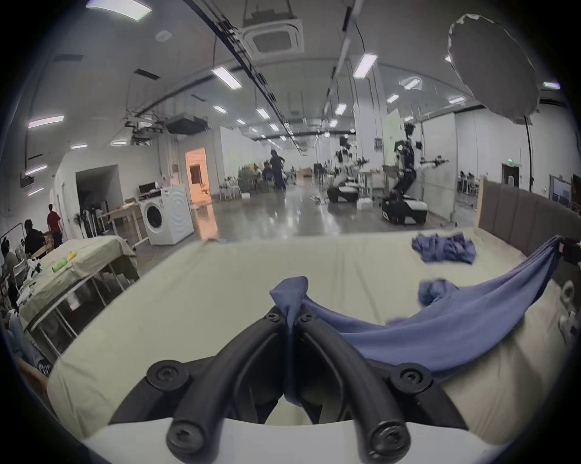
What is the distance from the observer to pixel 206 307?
0.42 meters

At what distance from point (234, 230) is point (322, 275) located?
2405 mm

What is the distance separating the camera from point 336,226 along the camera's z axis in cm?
245.3

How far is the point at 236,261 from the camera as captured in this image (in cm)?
68.4

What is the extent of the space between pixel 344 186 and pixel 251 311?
4081 mm

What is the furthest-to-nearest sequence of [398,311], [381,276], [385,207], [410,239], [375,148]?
1. [375,148]
2. [385,207]
3. [410,239]
4. [381,276]
5. [398,311]

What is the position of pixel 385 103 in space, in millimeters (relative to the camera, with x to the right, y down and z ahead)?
(3319, -4566, 4296)

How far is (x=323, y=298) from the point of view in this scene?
43.7cm

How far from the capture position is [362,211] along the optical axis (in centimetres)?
306.1

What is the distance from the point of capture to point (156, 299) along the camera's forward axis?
0.44 meters

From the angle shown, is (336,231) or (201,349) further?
(336,231)

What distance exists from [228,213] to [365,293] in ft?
13.47

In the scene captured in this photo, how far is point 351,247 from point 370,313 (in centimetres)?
38.3

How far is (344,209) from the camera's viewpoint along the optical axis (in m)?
3.31

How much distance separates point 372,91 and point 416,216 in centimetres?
534.6

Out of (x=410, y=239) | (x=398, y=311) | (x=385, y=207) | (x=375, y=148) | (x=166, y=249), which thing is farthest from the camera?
(x=375, y=148)

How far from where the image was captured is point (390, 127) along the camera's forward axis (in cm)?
309.5

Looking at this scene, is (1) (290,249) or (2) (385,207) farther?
(2) (385,207)

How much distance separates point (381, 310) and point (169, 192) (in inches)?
105.61

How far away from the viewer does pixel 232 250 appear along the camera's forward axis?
78.5 cm

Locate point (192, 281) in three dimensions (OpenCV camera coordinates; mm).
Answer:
(-356, 180, 545)

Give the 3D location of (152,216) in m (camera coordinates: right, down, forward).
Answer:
(-2.081, -0.240, 2.031)
